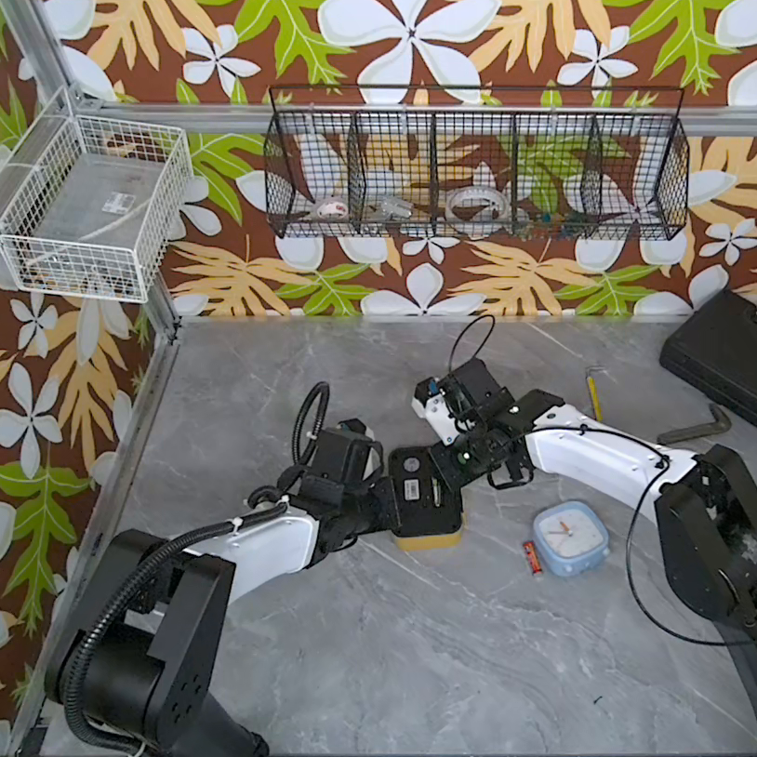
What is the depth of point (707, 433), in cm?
108.0
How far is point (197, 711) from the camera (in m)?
0.497
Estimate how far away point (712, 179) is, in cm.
104.0
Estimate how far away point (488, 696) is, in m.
0.833
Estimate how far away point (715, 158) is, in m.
1.015
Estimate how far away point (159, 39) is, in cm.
87.9
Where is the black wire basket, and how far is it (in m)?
(443, 158), 0.984 m
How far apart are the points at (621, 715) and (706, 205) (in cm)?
75.6
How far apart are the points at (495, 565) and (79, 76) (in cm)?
87.1
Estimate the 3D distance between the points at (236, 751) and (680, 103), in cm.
92.4
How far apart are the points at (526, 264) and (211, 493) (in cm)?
62.9
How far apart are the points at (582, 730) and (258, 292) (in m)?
0.880
